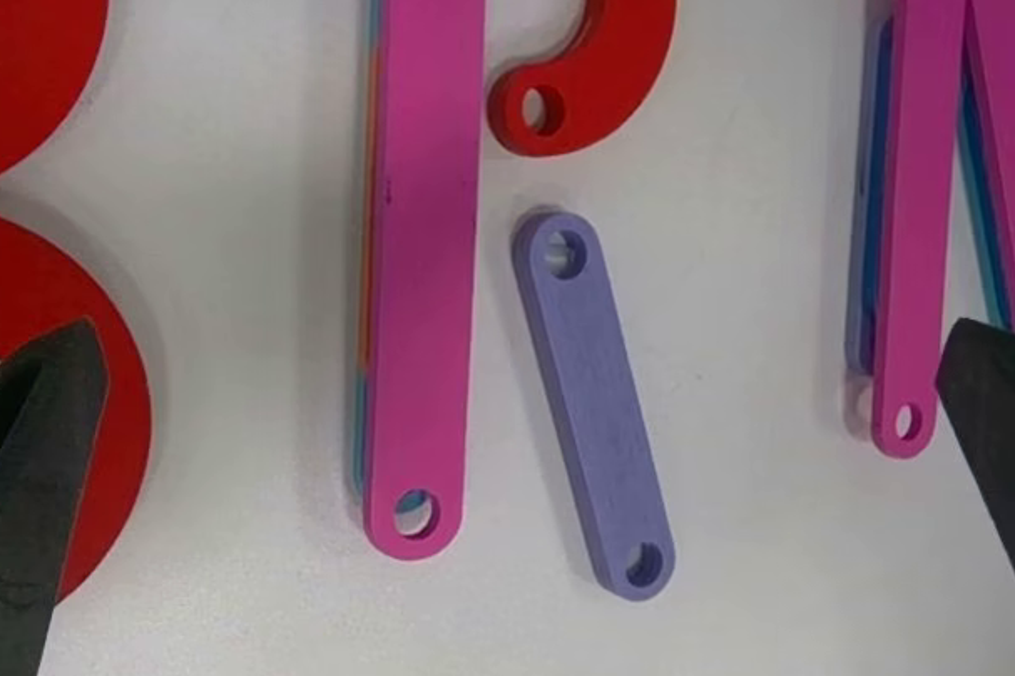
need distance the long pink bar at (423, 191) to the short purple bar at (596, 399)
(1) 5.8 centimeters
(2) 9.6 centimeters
1
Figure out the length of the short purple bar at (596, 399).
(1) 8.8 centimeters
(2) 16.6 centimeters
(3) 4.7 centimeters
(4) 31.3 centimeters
1
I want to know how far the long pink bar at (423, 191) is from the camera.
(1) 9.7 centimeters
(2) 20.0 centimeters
2
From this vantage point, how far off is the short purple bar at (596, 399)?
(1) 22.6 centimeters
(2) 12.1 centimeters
1
